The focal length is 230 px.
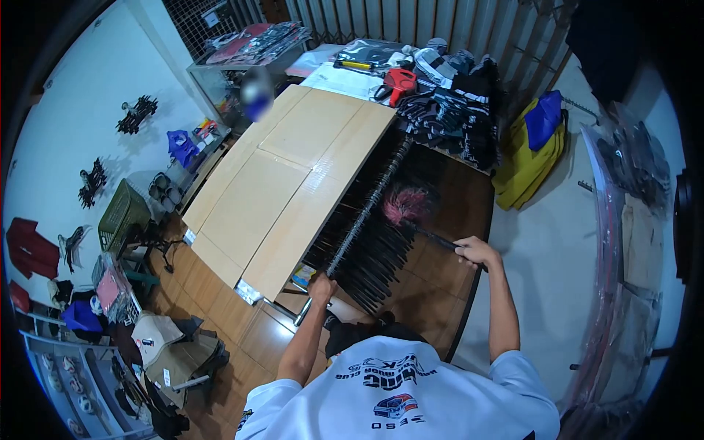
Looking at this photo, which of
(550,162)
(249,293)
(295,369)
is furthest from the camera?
(550,162)

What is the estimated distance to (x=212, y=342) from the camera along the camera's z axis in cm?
136.4

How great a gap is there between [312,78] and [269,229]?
71.3 centimetres

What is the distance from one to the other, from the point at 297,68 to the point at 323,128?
0.683 meters

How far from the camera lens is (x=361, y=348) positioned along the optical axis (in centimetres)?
49.0

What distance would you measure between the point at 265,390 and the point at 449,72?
1.136 m

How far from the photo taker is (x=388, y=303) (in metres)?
1.447

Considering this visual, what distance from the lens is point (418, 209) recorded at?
2.757 ft

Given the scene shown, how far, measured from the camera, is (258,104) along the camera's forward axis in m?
1.224

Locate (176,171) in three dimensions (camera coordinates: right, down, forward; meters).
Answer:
(-1.636, -0.516, 1.654)

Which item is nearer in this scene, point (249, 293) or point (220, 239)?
point (249, 293)

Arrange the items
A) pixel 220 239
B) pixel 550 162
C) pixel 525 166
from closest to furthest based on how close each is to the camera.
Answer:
pixel 220 239 < pixel 550 162 < pixel 525 166

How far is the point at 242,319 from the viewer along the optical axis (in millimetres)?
1489

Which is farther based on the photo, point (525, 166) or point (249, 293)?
point (525, 166)

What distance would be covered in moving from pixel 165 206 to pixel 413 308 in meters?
2.208

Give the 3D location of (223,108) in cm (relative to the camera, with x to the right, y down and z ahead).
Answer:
(-117.4, -110.6, 168.3)

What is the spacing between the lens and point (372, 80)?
0.806 m

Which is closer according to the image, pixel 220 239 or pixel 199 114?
pixel 220 239

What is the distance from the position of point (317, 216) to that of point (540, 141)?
1.102 metres

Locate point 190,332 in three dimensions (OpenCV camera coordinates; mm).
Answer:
(-1333, 906, 1399)

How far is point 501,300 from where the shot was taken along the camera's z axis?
0.395m

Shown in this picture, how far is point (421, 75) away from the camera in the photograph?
73.7 centimetres

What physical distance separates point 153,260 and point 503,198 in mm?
3086
